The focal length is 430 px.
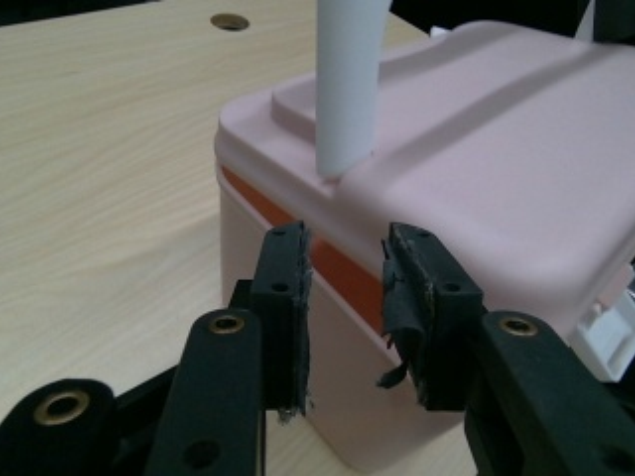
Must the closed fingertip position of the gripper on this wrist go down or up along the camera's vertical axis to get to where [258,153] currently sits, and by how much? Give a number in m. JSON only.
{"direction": "up", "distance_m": 0.040}

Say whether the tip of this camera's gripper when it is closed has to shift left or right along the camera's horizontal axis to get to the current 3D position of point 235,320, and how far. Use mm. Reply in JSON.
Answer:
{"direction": "left", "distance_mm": 22}

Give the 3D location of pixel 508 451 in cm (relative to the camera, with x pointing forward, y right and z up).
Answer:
(6.7, 3.0, -3.3)

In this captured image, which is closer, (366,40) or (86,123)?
(366,40)

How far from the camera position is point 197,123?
1.332ft

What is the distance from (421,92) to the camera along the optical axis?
0.183 metres

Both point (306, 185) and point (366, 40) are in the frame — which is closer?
point (366, 40)

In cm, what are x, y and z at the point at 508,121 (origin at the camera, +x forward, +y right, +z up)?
(16.7, 7.4, 4.5)

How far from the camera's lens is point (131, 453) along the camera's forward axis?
0.199ft

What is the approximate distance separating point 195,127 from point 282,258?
34.9 cm

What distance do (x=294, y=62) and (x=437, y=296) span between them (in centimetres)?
49.0

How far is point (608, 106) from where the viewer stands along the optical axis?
0.587ft

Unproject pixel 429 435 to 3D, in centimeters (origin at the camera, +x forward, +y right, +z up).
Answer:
(17.9, 4.7, -8.2)

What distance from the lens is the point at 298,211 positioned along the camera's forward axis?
0.158 m

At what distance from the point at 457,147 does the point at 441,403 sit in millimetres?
94

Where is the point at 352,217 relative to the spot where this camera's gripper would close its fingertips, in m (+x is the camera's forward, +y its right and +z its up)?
(0.018, 0.003, 0.014)

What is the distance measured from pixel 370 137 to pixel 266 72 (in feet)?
1.293

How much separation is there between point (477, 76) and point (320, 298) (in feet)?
0.403

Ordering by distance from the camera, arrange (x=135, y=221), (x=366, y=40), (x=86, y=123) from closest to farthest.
(x=366, y=40) < (x=135, y=221) < (x=86, y=123)

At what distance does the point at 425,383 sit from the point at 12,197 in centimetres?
34.5

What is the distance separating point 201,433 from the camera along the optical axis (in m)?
0.050

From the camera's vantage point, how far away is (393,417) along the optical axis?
0.177m

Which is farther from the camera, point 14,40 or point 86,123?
point 14,40

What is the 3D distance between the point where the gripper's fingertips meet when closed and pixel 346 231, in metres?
0.026

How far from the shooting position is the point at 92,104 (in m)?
0.398

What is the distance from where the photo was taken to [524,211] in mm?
127

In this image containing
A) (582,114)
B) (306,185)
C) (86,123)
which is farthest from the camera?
(86,123)
